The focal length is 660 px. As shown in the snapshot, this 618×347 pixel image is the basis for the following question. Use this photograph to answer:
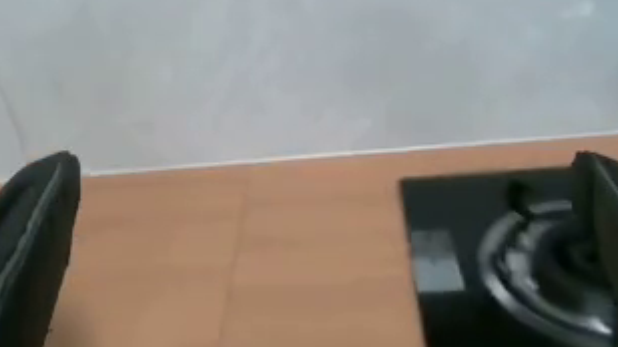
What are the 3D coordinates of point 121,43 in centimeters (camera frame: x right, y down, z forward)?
(-23.5, -16.4, 80.4)

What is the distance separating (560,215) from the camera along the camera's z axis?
2.182 ft

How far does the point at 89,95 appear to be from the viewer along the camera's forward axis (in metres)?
0.851

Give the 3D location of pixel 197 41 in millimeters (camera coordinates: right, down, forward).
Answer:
(-139, -164, 799)

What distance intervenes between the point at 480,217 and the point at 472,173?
0.276ft

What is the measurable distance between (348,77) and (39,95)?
1.345ft

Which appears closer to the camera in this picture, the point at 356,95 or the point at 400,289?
the point at 400,289

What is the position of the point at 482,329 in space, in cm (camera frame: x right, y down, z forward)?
(15.2, 13.8, 58.1)

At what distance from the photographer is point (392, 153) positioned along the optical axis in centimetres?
84.4

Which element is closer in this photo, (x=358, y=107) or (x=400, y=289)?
(x=400, y=289)

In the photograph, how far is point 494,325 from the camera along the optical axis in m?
0.582

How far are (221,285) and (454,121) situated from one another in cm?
38.5

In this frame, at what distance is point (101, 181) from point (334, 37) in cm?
36.6

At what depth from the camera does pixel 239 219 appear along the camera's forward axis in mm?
759

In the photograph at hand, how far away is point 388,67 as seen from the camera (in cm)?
81.7

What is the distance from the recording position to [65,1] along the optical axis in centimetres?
77.4

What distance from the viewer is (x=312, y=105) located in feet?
2.784

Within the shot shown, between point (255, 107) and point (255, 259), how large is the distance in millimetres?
237

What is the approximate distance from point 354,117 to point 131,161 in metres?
0.318

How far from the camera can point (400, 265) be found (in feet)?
2.177
